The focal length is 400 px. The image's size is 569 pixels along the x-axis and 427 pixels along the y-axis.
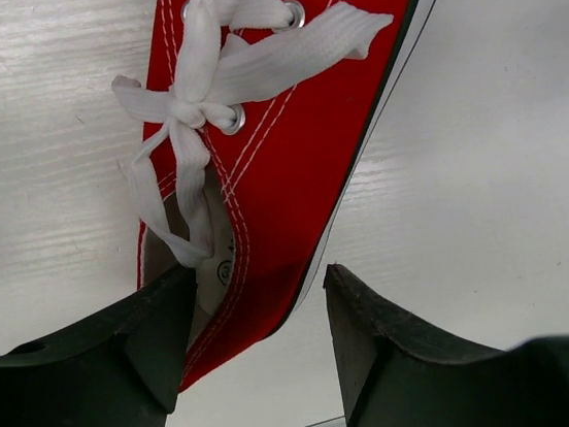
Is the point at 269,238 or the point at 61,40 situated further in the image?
the point at 61,40

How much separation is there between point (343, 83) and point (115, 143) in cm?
11.1

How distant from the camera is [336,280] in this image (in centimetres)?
12.4

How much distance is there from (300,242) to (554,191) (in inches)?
7.65

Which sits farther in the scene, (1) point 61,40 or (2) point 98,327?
(1) point 61,40

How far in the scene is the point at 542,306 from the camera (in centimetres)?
27.7

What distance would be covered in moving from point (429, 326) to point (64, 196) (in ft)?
0.540

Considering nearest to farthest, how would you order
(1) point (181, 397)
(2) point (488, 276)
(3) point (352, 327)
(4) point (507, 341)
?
1. (3) point (352, 327)
2. (1) point (181, 397)
3. (2) point (488, 276)
4. (4) point (507, 341)

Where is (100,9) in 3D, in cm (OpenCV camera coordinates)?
(-7.5, -8.3, 16.3)

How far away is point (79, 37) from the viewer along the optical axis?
16.4 cm

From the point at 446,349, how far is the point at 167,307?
0.249ft

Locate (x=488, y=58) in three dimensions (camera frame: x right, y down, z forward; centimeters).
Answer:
(10.5, -8.0, 21.0)

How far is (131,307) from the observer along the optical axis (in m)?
0.098

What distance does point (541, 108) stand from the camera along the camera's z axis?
22.7 cm

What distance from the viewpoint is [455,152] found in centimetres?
22.3

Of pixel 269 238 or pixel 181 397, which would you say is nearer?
pixel 269 238

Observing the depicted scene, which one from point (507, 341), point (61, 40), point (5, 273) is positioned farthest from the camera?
point (507, 341)

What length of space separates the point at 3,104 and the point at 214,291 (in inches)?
4.70

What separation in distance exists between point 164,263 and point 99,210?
6.1cm

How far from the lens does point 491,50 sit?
0.687 ft

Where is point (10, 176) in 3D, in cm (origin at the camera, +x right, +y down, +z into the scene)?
(-12.0, -1.6, 17.3)

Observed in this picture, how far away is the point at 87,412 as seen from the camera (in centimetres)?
6.5

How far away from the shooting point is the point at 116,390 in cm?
7.7
